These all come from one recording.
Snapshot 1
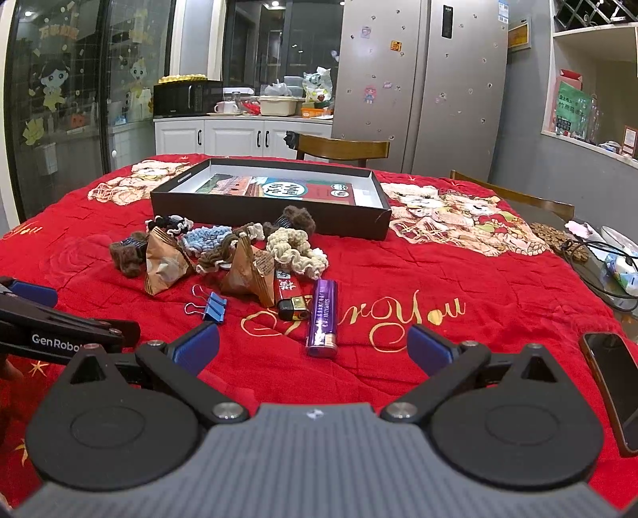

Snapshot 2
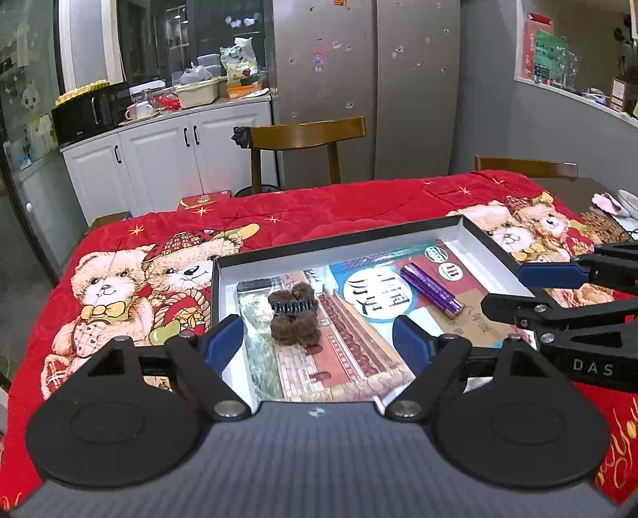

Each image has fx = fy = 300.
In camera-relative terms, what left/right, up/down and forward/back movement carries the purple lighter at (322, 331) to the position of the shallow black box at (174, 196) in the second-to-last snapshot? 0.191 meters to the left, 0.131 meters up and 0.148 meters forward
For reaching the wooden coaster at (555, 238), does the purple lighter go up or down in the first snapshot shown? up
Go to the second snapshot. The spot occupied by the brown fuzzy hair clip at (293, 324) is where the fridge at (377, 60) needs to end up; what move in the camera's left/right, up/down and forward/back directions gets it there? 0.281 meters to the left, 0.907 meters down and 0.866 meters back
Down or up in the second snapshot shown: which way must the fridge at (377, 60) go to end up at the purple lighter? down
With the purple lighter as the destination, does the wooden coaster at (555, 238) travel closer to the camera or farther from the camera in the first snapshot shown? closer
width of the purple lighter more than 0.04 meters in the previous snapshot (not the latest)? no
